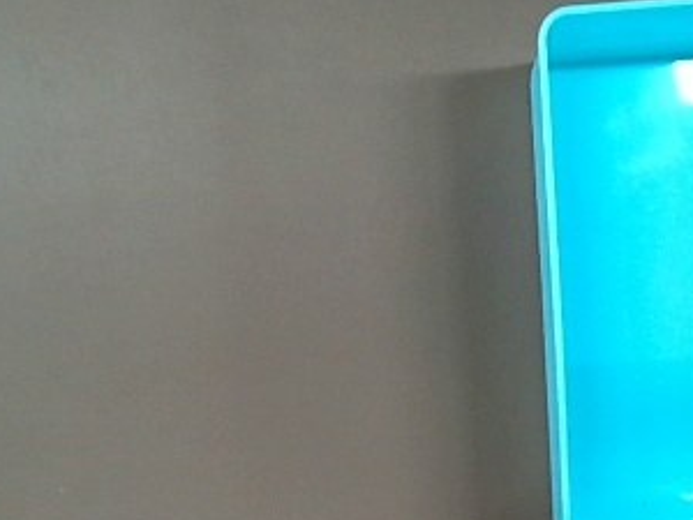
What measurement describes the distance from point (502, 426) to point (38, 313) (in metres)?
0.301

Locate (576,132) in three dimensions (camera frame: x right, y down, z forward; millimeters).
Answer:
(140, -76, 548)

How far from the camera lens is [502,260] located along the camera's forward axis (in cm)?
55.1

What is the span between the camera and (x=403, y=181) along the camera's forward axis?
55.3 cm

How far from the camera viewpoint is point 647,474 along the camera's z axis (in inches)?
21.87

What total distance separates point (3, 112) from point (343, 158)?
8.18 inches

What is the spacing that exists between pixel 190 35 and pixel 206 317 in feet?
0.554

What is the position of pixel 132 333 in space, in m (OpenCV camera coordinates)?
(-0.133, 0.047, 0.568)

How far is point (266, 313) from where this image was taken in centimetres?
56.2

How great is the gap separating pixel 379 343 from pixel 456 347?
0.157ft

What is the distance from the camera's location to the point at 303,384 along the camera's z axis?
56.3cm

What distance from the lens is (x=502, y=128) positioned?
547 millimetres

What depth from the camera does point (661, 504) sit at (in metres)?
0.556

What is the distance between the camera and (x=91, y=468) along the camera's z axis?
57.4 cm

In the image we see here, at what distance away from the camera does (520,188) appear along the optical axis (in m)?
0.548

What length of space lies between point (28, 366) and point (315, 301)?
0.187 metres

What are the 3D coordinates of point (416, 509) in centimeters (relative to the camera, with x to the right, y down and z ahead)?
(4.5, 16.1, 56.1)

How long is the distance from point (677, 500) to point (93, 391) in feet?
1.256
